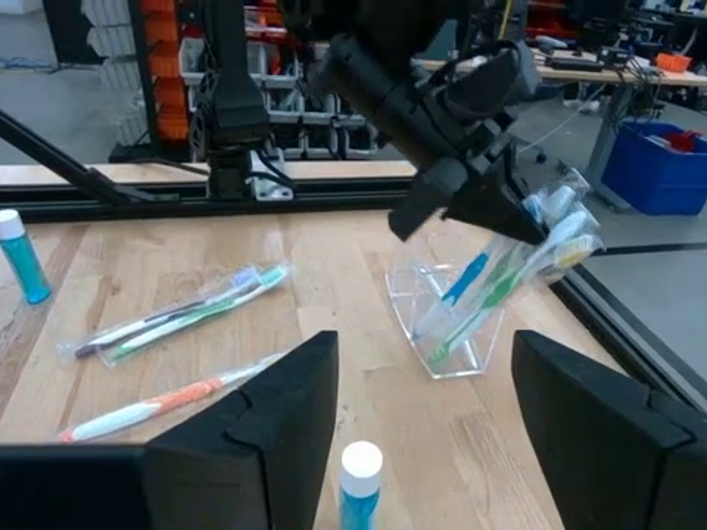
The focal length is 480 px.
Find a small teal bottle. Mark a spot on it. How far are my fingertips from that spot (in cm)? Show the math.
Where the fingertips would meet: at (425, 348), depth ≈ 10.9 cm
Small teal bottle: at (5, 221), depth ≈ 42.0 cm
Ahead = object depth − fingertip depth = 42.0 − 10.9 = 31.1 cm
Right of the fingertips ≈ -34.4 cm
Down from the fingertips ≈ -6.0 cm
Straight-line distance = √(ahead² + right² + down²) = √(31.1² + (-34.4)² + (-6.0)²) = 46.8 cm
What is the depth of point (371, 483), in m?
0.253
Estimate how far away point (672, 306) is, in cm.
206.4
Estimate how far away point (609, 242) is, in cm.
250.5
